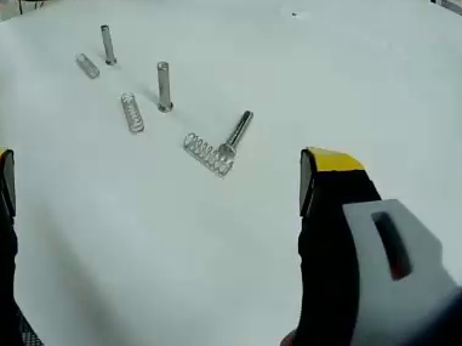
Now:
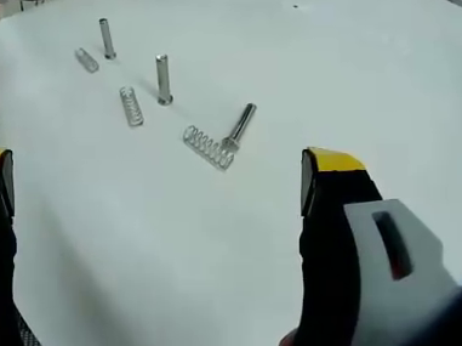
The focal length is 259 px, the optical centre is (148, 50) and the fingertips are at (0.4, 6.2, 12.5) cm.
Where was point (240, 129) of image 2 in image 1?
[236, 136]
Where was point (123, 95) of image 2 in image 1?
[123, 101]
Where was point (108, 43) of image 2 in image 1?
[109, 49]
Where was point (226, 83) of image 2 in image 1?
[224, 90]
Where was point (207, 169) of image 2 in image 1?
[206, 175]
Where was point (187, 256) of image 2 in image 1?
[186, 259]
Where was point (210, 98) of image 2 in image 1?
[208, 105]
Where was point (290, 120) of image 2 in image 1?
[286, 127]
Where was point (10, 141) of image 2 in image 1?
[11, 146]
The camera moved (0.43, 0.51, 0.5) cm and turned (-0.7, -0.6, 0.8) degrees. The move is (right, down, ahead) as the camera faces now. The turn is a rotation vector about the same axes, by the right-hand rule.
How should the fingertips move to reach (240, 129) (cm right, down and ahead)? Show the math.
In image 1: (236, 136)
Lens distortion: too large to triangulate
Depth ≈ 22.9 cm
Right of the camera ≈ 8.8 cm
Down from the camera ≈ 7.6 cm
From the fingertips = (right, down, depth) - fingertips = (8.8, 7.6, 22.9) - (0.4, 6.2, 12.5) = (8.4, 1.4, 10.4) cm
Between the fingers? no
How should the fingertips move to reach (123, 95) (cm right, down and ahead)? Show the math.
In image 1: (123, 101)
Lens distortion: small
Without the rotation = (123, 101) rotated by (0.7, 0.6, -0.8) degrees = (126, 98)
Shift in x = 126 - 123 = 3 px, too small to triangulate
Depth ≈ 30.1 cm
Right of the camera = (x - centre x) × depth / focal length = (123 - 148) × 30.1 / 259 = -2.9 cm
Down from the camera = (y - centre y) × depth / focal length = (95 - 50) × 30.1 / 259 = 5.2 cm
From the fingertips = (right, down, depth) - fingertips = (-2.9, 5.2, 30.1) - (0.4, 6.2, 12.5) = (-3.3, -1.0, 17.6) cm
Between the fingers? no
